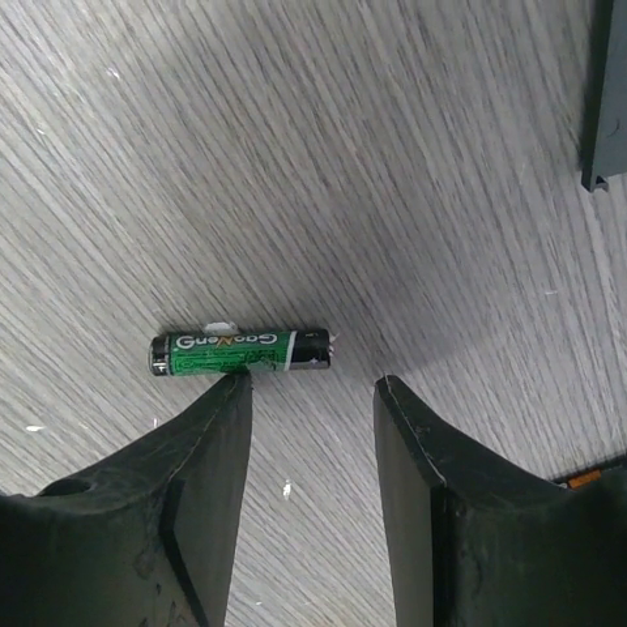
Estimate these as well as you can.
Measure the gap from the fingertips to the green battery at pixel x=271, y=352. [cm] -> around 1.5 cm
